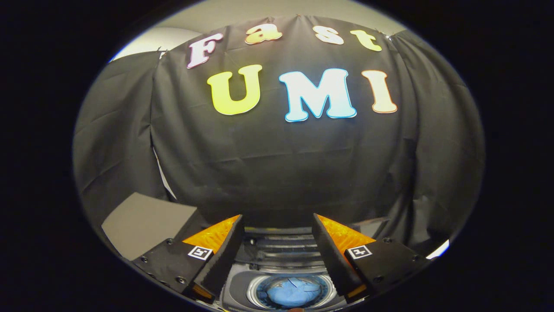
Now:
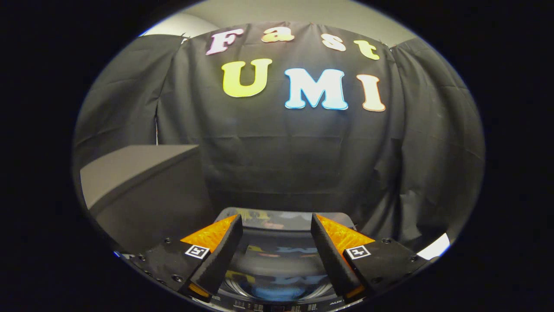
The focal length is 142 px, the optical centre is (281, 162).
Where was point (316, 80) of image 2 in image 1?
[316, 85]
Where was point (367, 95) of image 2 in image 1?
[376, 95]
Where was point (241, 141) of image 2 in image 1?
[245, 162]
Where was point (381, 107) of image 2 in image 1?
[393, 108]
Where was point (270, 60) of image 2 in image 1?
[259, 66]
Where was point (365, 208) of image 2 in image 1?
[379, 211]
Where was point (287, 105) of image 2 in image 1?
[288, 118]
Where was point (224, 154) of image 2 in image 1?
[230, 176]
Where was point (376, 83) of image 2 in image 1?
[384, 79]
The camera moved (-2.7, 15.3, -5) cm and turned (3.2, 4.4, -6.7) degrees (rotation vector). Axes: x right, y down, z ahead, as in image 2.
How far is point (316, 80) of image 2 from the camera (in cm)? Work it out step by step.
Same point in image 1: (316, 85)
Lens distortion: too large to triangulate
Depth by eye ≈ 65.2 cm
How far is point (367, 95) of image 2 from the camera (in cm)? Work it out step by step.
Same point in image 1: (376, 95)
Lens distortion: too large to triangulate
Depth by eye ≈ 63.5 cm
